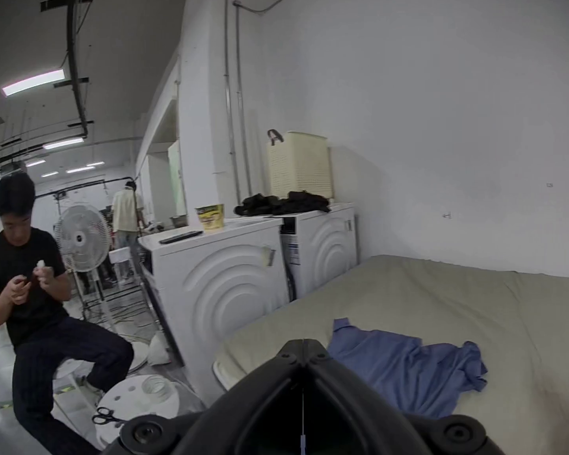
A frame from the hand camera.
dist the spot at (254,339) to the spot at (186,184)?
[A] 416 cm [B] 208 cm
[B]
please estimate depth for the spot at (301,71)
[A] 88 cm [B] 170 cm
[B]
Depth of the spot at (254,339) from the viewer?
[A] 33 cm [B] 135 cm [C] 67 cm [D] 274 cm
[C]
Depth order question: does the spot at (369,361) come after the spot at (157,247) going away from the camera?
[A] No [B] Yes
[A]
